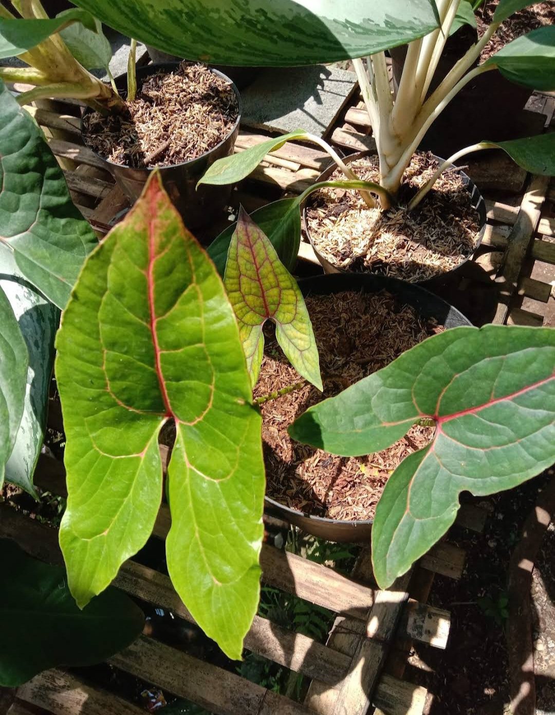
[request] What's your best estimate of how long the round plant pot at (423, 309) is?
A: 7.1 inches B: 11.2 inches
[reply] A: 7.1 inches
